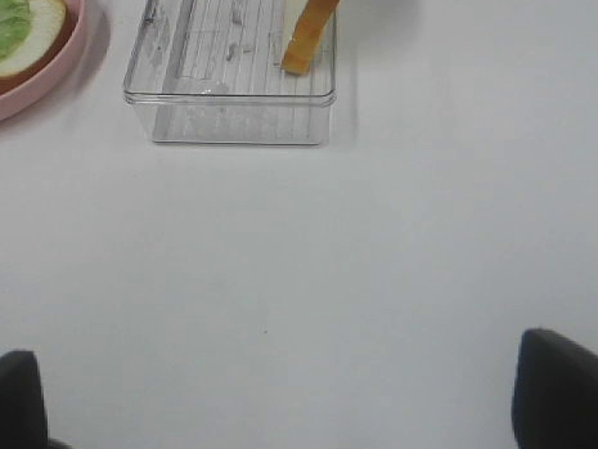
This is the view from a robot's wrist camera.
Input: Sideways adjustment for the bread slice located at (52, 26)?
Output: Left 14.6 cm
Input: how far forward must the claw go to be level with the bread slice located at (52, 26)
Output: 38.3 cm
